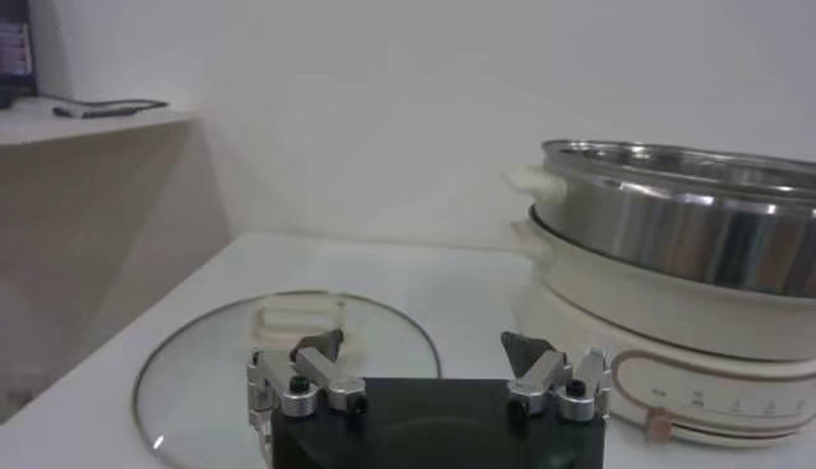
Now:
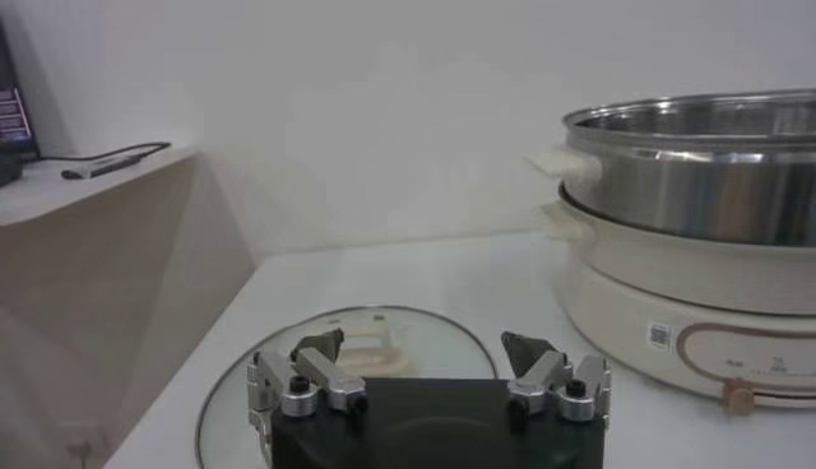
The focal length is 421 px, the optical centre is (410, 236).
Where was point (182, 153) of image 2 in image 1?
[179, 115]
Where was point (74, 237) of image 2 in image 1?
[55, 179]
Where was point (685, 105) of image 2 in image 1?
[657, 152]
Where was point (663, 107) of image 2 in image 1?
[637, 151]
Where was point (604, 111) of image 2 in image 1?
[583, 145]
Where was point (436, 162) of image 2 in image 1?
[424, 167]
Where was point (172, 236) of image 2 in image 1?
[154, 195]
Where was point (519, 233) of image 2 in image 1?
[493, 250]
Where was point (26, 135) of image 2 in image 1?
[26, 70]
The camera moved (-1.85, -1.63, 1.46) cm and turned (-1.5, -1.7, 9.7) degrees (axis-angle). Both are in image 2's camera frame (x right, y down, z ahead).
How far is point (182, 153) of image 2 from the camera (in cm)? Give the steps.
In image 1: (179, 115)
Lens distortion: small
Corrected for the turn = (179, 115) rotated by (1.5, 1.7, -9.7) degrees = (176, 144)
Parallax in y = 144 − 153 = -9 px, too small to triangulate
Depth by eye ≈ 64.8 cm
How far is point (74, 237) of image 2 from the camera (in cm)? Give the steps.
In image 1: (55, 179)
Lens distortion: small
Corrected for the turn = (55, 179) rotated by (1.5, 1.7, -9.7) degrees = (70, 228)
Parallax in y = 228 − 237 = -9 px, too small to triangulate
Depth by eye ≈ 74.7 cm
